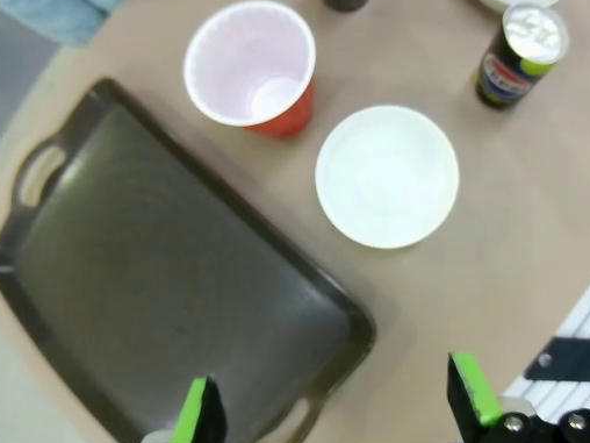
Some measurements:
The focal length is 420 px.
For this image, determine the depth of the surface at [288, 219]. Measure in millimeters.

~378 millimeters

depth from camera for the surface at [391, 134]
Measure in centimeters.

~32.7 centimeters

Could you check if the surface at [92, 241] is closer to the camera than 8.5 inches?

no

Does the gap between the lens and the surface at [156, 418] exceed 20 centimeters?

yes

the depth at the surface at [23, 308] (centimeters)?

~41.9 centimeters

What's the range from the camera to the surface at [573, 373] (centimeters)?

~43.4 centimeters

